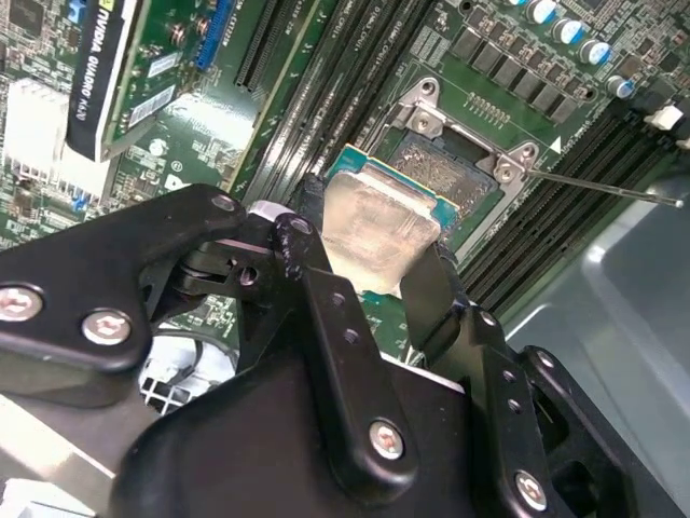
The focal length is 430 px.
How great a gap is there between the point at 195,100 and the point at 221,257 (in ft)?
0.372

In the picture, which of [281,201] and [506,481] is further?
[281,201]

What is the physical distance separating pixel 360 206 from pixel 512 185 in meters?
0.097

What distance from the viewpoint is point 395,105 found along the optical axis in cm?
18.3

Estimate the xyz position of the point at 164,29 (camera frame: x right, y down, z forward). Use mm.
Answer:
(-50, -64, 119)

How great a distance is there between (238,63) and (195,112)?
30mm

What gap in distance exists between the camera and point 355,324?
0.270 feet

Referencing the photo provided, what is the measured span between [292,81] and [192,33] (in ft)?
0.127

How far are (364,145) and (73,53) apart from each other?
127 millimetres

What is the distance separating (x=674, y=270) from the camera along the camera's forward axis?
0.594 feet

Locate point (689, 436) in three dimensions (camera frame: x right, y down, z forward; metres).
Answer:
(0.122, 0.063, 0.148)

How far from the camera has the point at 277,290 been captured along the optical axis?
0.328 ft

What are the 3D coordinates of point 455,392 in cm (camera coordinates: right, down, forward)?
(2.4, 2.9, 9.1)

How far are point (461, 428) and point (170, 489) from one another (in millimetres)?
54

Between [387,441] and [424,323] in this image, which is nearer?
[387,441]

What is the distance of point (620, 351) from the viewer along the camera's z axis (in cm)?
18.5

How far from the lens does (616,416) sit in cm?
17.4

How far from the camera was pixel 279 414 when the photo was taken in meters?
0.065

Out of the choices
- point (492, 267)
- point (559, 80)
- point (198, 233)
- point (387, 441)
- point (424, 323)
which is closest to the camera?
point (387, 441)

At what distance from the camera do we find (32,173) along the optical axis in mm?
196

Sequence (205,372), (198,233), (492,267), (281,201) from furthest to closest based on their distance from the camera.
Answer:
(205,372) > (492,267) > (281,201) > (198,233)

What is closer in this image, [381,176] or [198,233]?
[198,233]

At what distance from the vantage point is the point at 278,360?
0.075 m
